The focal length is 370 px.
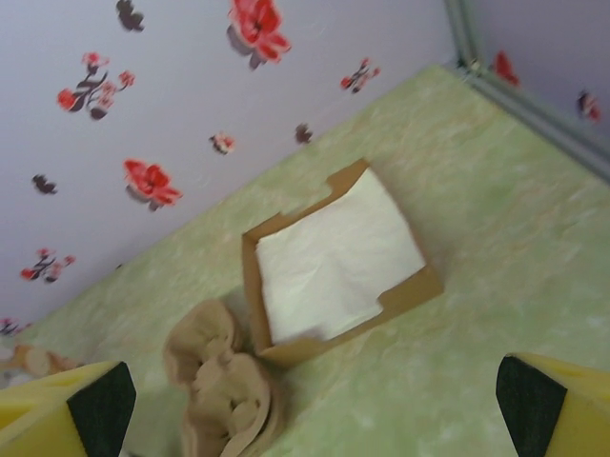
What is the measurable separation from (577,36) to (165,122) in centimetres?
57.8

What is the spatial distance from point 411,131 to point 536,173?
201 millimetres

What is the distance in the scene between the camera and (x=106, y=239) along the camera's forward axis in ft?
2.45

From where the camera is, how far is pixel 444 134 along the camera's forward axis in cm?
53.3

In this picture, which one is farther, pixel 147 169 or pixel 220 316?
pixel 147 169

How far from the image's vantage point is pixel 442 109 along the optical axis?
1.851 feet

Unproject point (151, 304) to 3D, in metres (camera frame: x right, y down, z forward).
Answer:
(-0.279, 0.134, 0.658)

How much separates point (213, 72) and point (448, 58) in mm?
406

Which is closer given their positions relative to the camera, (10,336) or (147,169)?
(147,169)

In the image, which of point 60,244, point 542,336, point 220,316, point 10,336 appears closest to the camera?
point 542,336

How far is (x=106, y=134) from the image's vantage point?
0.61 meters

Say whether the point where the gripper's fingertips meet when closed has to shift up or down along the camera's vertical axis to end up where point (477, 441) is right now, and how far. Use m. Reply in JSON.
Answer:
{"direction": "down", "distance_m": 0.141}

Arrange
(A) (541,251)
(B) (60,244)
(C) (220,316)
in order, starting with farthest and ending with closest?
1. (B) (60,244)
2. (C) (220,316)
3. (A) (541,251)

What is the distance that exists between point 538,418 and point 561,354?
295 mm

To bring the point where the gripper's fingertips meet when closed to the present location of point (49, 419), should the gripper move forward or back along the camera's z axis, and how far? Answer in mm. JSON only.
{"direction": "back", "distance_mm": 27}

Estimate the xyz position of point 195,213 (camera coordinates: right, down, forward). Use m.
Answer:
(-0.227, -0.031, 0.752)

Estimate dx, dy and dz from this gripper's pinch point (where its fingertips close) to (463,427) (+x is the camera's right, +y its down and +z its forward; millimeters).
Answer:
(133, 135, 225)

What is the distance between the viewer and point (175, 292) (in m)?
0.64

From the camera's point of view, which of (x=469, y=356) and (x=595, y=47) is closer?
(x=469, y=356)

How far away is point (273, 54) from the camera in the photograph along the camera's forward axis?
0.58 meters

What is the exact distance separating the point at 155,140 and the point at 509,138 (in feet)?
1.79

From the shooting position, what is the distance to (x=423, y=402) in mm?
345

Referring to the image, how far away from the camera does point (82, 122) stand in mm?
589

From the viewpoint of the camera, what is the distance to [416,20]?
597 mm

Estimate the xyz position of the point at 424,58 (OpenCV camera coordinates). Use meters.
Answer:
(0.204, -0.298, 0.643)

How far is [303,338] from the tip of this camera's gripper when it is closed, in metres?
0.31

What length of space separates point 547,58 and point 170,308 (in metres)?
0.66
